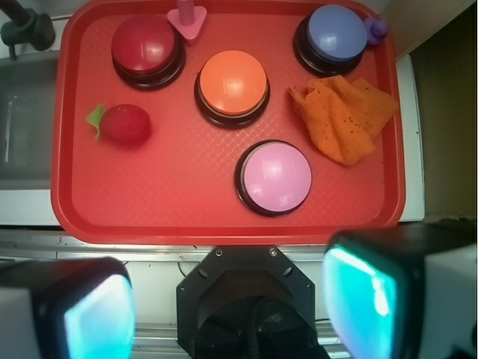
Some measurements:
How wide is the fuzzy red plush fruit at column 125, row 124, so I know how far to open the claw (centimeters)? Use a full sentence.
The fuzzy red plush fruit at column 125, row 124 has a width of 3.9 cm.
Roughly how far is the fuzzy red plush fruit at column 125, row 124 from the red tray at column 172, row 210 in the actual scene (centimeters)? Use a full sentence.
The segment joining the fuzzy red plush fruit at column 125, row 124 and the red tray at column 172, row 210 has a length of 10.4 cm.
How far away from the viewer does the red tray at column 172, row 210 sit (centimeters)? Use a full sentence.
The red tray at column 172, row 210 appears at a camera distance of 27.9 cm.
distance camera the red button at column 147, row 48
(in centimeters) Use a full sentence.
The camera sees the red button at column 147, row 48 at a depth of 25.6 cm.
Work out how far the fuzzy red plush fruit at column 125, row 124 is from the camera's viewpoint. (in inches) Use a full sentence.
From the lens, the fuzzy red plush fruit at column 125, row 124 is about 9.6 in away.
